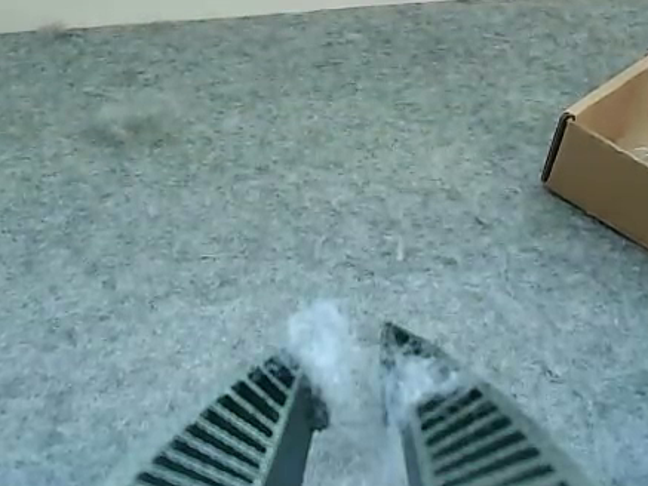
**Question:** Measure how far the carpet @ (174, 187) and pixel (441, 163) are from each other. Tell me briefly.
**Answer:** The carpet @ (174, 187) and pixel (441, 163) are 0.128 m apart.

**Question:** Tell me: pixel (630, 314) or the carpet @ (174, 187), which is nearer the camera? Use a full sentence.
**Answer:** Comparing how far pixel (630, 314) and the carpet @ (174, 187) are from the camera, the nearer is pixel (630, 314).

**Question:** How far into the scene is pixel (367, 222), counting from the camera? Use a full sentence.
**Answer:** From where the picture was taken, pixel (367, 222) is about 0.296 m away.

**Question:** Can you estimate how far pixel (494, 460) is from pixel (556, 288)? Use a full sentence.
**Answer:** Taking depth into account, pixel (556, 288) and pixel (494, 460) are 0.192 m apart.

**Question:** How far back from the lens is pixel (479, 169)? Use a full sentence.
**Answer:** The estimated depth of pixel (479, 169) from the camera is 0.325 m.

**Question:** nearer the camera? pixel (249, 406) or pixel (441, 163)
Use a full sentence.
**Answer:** Looking at pixel (249, 406) and pixel (441, 163), what sits nearer the lens is pixel (249, 406).

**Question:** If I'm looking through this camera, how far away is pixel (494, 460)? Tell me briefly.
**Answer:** The distance between the lens and pixel (494, 460) is 0.094 m.

